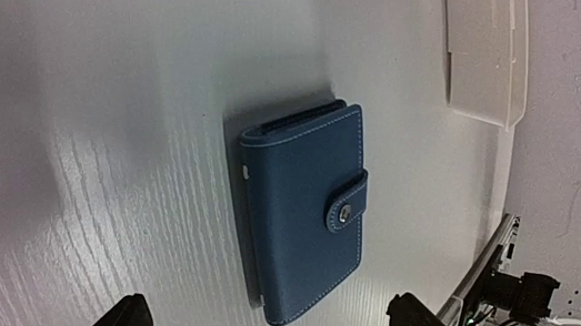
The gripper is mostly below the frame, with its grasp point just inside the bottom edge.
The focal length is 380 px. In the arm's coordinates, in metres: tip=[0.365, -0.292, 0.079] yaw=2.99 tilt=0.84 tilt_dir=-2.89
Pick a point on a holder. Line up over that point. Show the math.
Holder: pixel (307, 213)
Where the gripper would land: (144, 238)
Gap right in the image: about 0.072 m
Gap up in the image: about -0.002 m
Image right, in the arm's axes = (cos(yaw), sin(yaw)) = (cos(2.99), sin(2.99)) = (-0.989, 0.151)
Image up, in the arm's axes = (-sin(yaw), cos(yaw)) = (-0.151, -0.989)
Move = gap right * image right + gap up * image up = 0.072 * (-0.989, 0.151) + (-0.002) * (-0.151, -0.989) = (-0.071, 0.013) m
New position = tip + move = (0.365, -0.292) + (-0.071, 0.013) = (0.294, -0.279) m
Length of the move = sqrt((-0.071)^2 + 0.013^2) = 0.072 m
Lined up before moving (within 0.02 m)? 0.072 >= 0.02, so no
